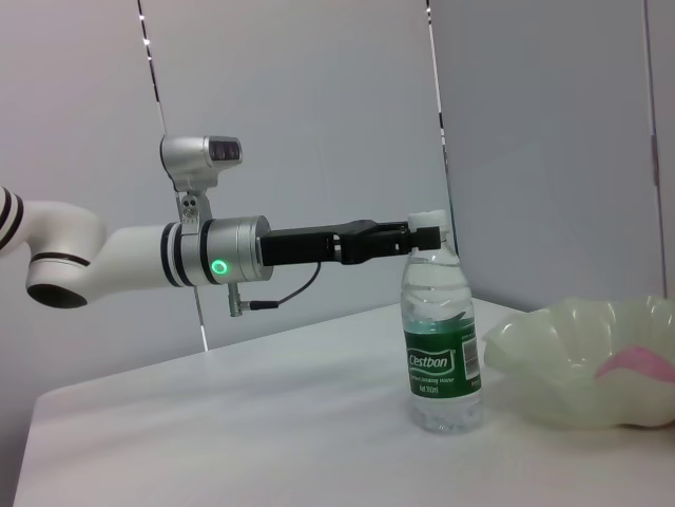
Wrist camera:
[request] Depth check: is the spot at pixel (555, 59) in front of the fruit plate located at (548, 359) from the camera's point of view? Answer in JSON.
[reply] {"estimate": false}
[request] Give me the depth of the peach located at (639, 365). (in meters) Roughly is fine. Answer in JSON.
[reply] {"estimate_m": 0.48}
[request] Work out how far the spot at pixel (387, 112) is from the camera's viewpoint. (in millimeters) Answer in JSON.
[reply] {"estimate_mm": 951}
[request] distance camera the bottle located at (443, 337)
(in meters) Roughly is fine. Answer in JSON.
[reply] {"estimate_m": 0.51}
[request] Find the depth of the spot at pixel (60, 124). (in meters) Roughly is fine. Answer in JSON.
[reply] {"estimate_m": 0.80}
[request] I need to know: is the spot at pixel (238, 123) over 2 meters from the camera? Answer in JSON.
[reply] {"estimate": false}
